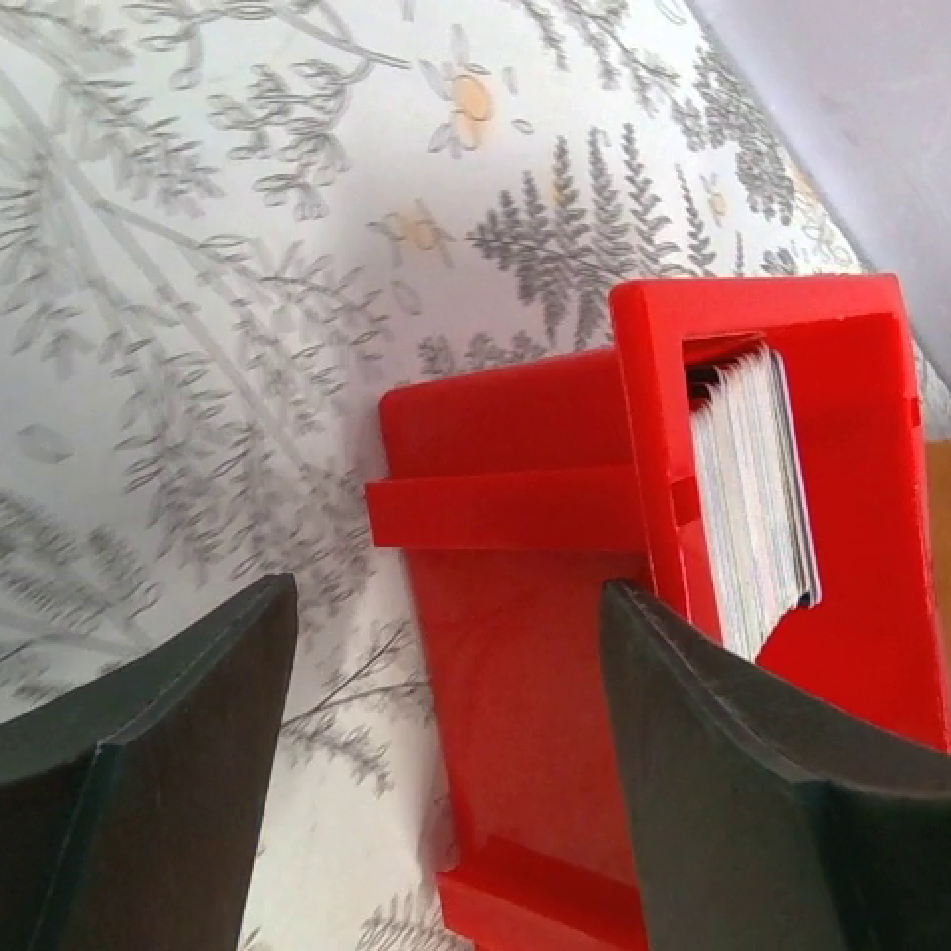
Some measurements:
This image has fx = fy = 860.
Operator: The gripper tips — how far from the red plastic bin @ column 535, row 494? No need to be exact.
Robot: 2 cm
